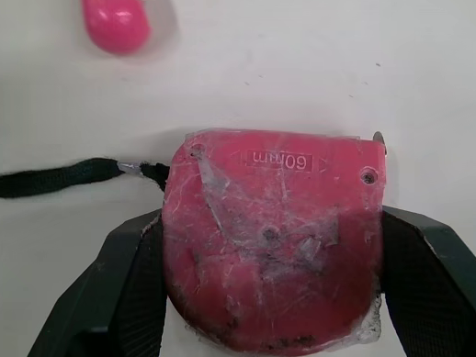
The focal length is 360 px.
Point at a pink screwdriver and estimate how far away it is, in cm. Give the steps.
Position in the image: (116, 22)
Endpoints: (84, 13), (142, 5)
Size in pixels = √((142 - 84)² + (13 - 5)²) = 59 px
Physical size ≈ 1.8 cm
Depth = focal length · physical size / size in pixels = 360 · 1.8 / 59 = 11.0 cm
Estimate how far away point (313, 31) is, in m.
0.124
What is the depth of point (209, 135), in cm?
9.6
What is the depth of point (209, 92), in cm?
11.8
